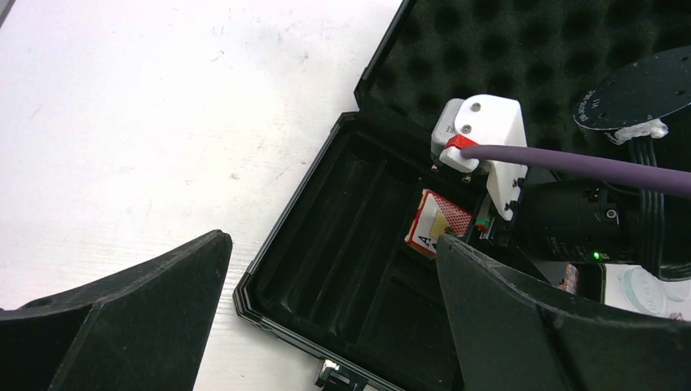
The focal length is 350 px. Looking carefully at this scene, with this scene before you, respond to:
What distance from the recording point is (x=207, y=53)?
1.252 ft

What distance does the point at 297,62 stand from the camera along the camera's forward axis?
1.357 ft

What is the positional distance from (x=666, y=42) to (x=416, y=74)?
0.209 metres

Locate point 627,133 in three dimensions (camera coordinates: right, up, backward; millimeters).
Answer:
(124, 29, -152)

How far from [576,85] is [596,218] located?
0.600 ft

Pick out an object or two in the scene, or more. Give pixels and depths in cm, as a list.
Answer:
- latch [333,375]: 25.5 cm

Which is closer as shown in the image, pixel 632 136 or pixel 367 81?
pixel 632 136

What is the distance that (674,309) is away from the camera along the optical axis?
432 millimetres

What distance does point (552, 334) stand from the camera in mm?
65

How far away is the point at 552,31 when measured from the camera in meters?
0.306

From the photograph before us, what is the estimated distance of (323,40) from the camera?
17.28 inches

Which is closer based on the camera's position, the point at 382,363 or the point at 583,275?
the point at 382,363

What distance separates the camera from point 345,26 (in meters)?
0.461

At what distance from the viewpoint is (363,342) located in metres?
0.297

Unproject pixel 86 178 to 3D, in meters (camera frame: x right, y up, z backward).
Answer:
(-0.219, 0.018, -0.297)

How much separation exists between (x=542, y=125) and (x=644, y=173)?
24.0 centimetres

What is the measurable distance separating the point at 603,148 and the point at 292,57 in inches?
13.41
